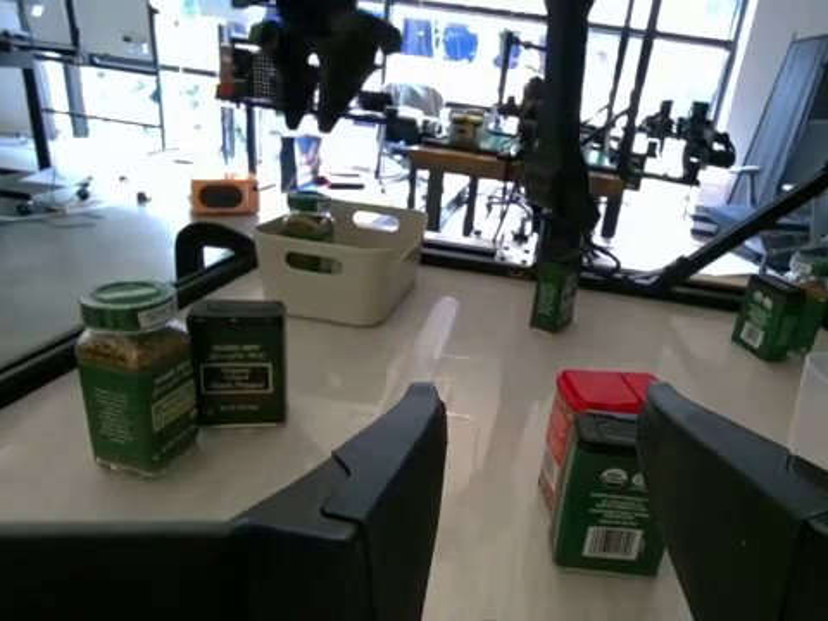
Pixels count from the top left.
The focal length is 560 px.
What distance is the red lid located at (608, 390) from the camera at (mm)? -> It's 324 millimetres away.
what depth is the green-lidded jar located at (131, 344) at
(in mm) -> It's roughly 332 millimetres from the lens.
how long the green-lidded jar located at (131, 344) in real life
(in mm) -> 126 millimetres end to end.
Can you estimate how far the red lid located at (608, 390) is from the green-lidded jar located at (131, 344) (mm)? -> Close to 284 millimetres.
